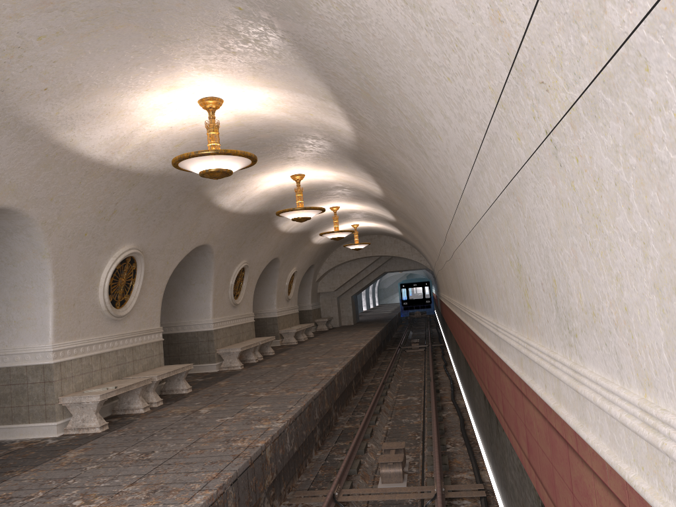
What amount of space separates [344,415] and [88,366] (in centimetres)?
564

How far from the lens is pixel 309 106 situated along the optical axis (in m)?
6.85

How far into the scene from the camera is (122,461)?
6219mm

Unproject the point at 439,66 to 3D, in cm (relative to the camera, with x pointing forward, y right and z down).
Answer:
(271, 47, -87)

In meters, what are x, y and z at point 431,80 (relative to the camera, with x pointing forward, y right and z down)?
(3.04, 0.49, -0.90)

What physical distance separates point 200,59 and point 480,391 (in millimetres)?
5837

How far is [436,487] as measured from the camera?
22.7 feet

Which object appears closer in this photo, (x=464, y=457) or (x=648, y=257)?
(x=648, y=257)

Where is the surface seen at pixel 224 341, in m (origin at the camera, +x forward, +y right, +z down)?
(14.46, -2.81, 2.18)

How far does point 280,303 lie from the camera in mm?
20377

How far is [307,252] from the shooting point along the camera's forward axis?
21798 mm

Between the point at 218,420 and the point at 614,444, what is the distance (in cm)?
683

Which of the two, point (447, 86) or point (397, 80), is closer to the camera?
point (447, 86)

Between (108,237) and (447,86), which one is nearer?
(447,86)

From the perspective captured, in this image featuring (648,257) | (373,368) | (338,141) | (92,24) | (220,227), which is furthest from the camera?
(373,368)

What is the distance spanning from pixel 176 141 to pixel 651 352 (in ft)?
24.8

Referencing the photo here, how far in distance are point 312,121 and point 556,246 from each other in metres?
5.88

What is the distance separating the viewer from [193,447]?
6552 mm

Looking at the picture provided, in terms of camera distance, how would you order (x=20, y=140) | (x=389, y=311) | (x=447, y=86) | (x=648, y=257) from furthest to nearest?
(x=389, y=311), (x=20, y=140), (x=447, y=86), (x=648, y=257)

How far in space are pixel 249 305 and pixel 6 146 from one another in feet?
36.4

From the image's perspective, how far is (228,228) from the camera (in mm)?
13021

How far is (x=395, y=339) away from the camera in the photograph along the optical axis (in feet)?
97.8

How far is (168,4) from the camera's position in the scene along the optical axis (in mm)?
4662
